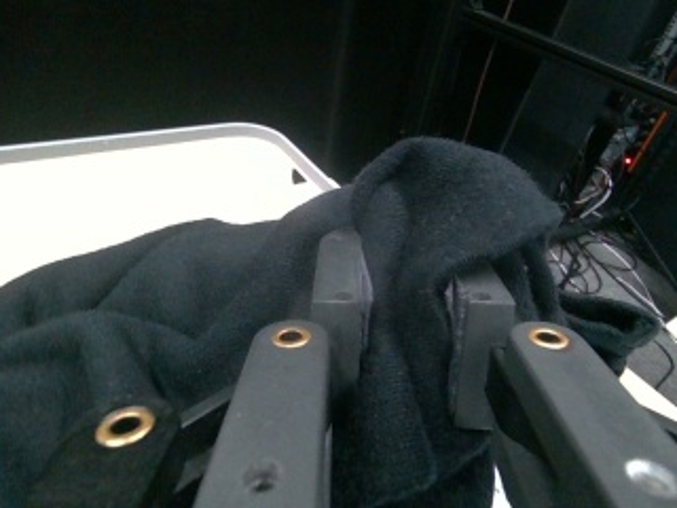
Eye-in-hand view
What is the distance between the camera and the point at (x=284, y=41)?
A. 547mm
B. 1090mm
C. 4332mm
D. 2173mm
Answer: B.
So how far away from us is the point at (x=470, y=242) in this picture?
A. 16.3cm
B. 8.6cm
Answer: B.
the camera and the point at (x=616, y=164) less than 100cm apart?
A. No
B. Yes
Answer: A.
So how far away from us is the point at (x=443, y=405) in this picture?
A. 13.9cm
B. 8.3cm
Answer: B.
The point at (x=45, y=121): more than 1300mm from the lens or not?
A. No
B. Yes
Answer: A.
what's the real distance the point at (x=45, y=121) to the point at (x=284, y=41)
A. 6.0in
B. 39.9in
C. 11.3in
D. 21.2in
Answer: D.
